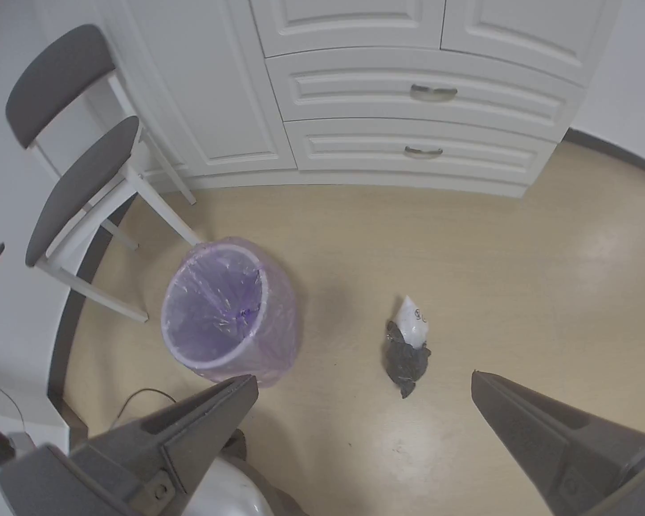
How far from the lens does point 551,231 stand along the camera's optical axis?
21.63 inches

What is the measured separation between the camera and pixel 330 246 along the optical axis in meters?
0.681

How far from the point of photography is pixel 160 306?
70.0 centimetres

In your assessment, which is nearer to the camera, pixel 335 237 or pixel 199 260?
pixel 199 260

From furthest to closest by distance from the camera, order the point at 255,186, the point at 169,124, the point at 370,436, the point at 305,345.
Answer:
1. the point at 255,186
2. the point at 169,124
3. the point at 305,345
4. the point at 370,436

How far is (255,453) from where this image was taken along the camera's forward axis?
17.48 inches

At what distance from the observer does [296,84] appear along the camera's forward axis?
0.500 metres

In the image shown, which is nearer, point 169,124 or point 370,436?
point 370,436

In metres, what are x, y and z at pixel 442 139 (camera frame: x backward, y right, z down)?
(-0.539, 0.322, -0.332)

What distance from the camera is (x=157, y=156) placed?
69.8 centimetres

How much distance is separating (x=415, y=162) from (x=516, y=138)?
0.306 metres

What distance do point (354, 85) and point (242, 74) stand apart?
0.289 meters

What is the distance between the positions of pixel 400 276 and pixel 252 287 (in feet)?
1.230

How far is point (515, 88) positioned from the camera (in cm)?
34.7

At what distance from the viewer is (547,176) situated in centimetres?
66.3

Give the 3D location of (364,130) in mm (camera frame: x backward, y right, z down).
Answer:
(-582, 108, -351)

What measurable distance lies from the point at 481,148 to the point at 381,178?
0.329 m

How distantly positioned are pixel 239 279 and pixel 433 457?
0.562m

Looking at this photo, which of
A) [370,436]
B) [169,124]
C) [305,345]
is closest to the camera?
[370,436]

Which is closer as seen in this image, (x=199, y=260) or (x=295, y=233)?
(x=199, y=260)

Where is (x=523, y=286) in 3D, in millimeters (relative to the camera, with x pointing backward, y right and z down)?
(-495, 557, 80)

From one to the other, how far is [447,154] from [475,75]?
241 mm

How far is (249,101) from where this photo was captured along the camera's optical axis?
0.561 m
